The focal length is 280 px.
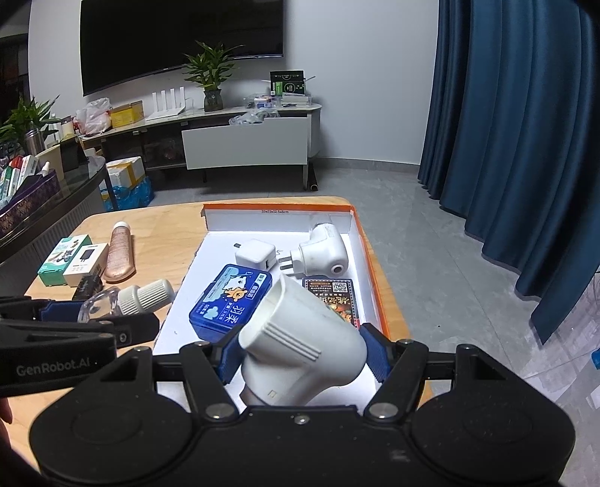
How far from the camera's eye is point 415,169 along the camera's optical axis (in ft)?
5.585

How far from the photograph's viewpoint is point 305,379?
0.343 feet

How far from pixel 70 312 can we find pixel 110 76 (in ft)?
6.291

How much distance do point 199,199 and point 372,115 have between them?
44.35 inches

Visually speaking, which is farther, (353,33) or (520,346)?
(353,33)

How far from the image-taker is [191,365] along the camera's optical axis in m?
0.076

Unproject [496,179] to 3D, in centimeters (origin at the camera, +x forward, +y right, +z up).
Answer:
(94.5, 82.6, 35.6)

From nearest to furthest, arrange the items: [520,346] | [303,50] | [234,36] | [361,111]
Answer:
[520,346] < [234,36] < [303,50] < [361,111]

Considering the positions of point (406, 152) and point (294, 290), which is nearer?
point (294, 290)

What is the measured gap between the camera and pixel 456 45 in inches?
36.15

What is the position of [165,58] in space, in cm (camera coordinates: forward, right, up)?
(116.1, -80.1, 119.6)

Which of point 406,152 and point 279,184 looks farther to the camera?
point 406,152

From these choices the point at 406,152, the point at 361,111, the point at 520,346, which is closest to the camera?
the point at 520,346

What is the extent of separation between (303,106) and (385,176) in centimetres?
70.7

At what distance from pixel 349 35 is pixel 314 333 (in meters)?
1.713

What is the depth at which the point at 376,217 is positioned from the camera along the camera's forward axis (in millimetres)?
1261

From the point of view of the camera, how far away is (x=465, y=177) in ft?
3.897

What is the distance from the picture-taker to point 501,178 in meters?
0.922

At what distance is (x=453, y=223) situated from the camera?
1252 millimetres

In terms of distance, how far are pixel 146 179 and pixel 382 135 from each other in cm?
142.3

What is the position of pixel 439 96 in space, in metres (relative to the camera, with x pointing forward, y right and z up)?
(1.209, 0.758, 0.921)

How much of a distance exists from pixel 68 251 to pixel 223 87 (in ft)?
4.822

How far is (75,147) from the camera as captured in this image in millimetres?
607
